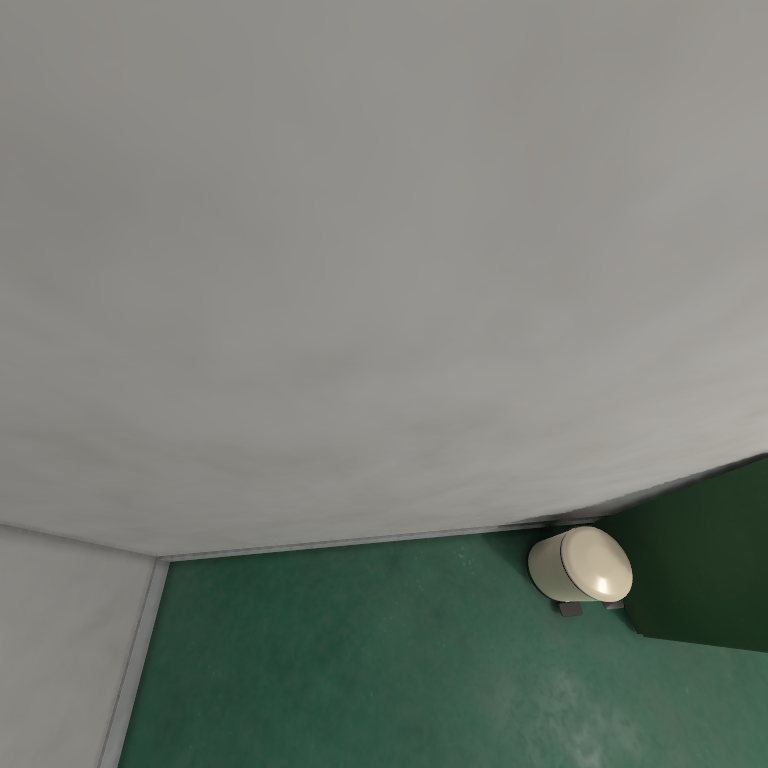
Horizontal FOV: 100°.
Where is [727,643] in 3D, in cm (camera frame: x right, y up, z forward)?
(108.6, -82.0, 100.4)

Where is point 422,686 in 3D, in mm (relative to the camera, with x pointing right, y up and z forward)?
(151, -1188, 1247)

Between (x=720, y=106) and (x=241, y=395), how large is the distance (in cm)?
51.5

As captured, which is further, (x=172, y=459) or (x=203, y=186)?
(x=172, y=459)

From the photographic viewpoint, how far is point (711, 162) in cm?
23.8

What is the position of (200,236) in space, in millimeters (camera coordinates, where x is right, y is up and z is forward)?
(-145, 116, 251)

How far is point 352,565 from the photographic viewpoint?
1.476m

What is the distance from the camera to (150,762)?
3.672 feet

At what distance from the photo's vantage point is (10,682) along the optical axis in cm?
81.4

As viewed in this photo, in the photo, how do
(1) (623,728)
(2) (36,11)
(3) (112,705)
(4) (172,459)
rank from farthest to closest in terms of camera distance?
(1) (623,728)
(3) (112,705)
(4) (172,459)
(2) (36,11)

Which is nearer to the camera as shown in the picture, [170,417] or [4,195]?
[4,195]

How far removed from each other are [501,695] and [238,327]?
1678 mm

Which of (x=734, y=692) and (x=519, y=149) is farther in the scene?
(x=734, y=692)

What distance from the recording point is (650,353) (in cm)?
43.8

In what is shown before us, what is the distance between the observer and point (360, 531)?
1325 millimetres

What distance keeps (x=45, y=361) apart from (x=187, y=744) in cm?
158.3

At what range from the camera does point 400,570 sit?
146.9 cm

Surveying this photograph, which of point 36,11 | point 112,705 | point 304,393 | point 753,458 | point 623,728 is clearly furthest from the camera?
point 623,728

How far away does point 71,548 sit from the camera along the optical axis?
1.001 m

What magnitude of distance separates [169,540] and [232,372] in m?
1.120

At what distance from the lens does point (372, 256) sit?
0.913 ft

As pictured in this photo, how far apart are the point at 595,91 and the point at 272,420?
1.616 feet

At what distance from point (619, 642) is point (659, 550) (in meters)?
0.469
